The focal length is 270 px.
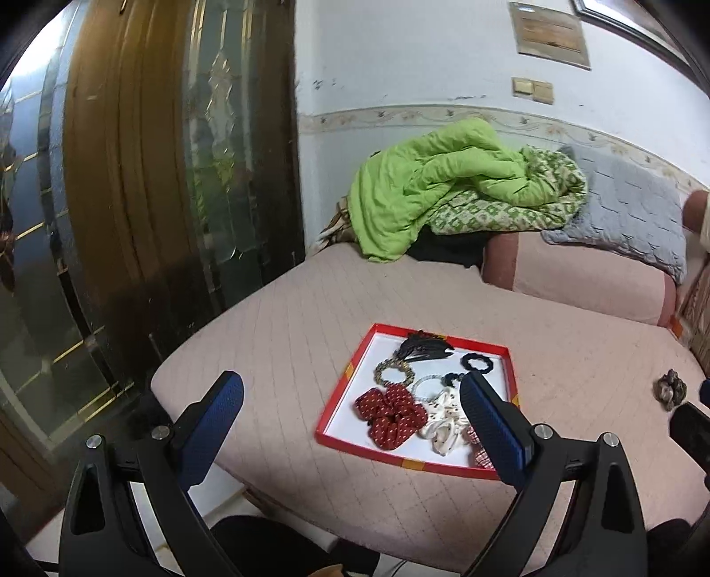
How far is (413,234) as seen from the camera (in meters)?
0.852

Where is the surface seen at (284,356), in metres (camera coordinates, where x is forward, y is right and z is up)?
(0.473, -0.122, -0.107)

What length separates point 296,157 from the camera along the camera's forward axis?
3.701ft

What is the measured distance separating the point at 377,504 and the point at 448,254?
75.4 cm

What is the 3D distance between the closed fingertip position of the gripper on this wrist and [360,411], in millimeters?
234

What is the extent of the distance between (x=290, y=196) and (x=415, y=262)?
71.1cm

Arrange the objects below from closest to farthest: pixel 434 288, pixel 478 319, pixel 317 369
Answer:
pixel 317 369, pixel 478 319, pixel 434 288

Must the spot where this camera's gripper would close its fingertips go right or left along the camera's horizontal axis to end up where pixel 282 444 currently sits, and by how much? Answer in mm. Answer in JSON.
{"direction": "left", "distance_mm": 94}

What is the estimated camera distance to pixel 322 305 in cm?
63.8

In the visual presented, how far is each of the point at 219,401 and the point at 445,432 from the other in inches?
11.18

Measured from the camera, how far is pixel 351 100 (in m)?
0.996

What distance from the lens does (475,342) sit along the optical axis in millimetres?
461

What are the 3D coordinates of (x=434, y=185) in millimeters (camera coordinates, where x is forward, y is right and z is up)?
(803, 266, 360)

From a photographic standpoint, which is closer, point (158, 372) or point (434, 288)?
point (158, 372)

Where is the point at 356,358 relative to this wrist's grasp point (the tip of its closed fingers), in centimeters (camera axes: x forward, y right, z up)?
(30.7, 0.8, -6.6)

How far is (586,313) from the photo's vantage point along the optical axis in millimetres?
586

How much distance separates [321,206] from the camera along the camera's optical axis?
1.328 m

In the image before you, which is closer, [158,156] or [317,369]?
[317,369]

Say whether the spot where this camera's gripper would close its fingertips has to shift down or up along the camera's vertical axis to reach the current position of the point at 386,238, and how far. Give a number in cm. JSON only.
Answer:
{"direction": "up", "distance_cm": 21.4}

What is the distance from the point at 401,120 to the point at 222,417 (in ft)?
3.892

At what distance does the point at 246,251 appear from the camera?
1.059 metres

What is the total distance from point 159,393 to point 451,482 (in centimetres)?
52.4

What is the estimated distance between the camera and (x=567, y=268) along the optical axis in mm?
630

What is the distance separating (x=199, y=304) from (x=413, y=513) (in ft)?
3.093

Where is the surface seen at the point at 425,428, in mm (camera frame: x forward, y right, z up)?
(303, 91, -164)

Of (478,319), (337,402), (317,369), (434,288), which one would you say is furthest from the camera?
(434,288)

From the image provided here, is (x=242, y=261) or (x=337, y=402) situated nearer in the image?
(x=337, y=402)
